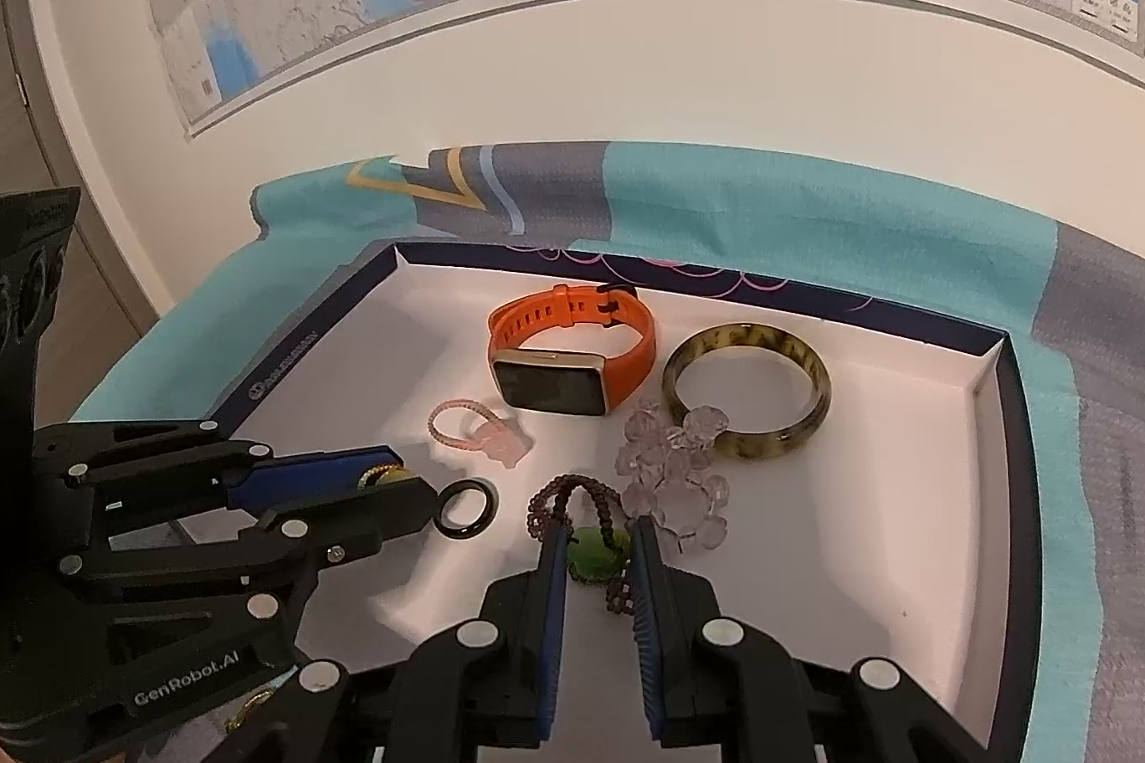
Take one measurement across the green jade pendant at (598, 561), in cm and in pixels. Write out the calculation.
Physical size ~ 1.7 cm
Edges: (598, 527), (598, 584)
Size in pixels = 584 - 527 = 57 px
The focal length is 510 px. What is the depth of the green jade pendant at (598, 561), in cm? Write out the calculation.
Depth = focal length * physical size / size in pixels = 510 * 1.7 / 57 = 15.2 cm
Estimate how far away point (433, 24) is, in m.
0.256
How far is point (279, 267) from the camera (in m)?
0.362
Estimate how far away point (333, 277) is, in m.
0.308
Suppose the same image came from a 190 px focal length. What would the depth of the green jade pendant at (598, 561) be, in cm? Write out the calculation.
Depth = focal length * physical size / size in pixels = 190 * 1.7 / 57 = 5.7 cm
